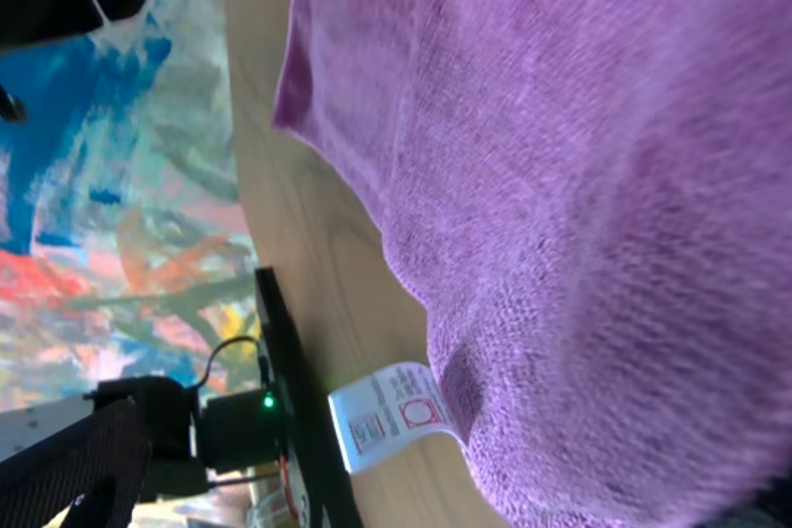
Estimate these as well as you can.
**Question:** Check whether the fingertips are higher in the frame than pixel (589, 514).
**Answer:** Yes

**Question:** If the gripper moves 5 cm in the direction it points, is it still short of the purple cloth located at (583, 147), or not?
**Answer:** No

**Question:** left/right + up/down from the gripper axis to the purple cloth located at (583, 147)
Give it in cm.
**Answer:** 4.1 cm right; 5.3 cm up

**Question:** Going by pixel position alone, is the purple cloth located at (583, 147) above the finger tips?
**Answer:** Yes

